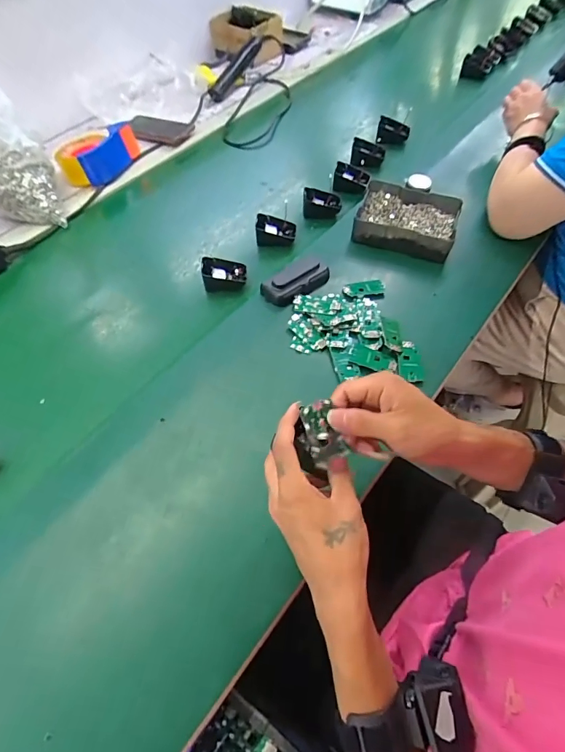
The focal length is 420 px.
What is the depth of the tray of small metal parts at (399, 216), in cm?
69.8
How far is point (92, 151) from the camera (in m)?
0.78
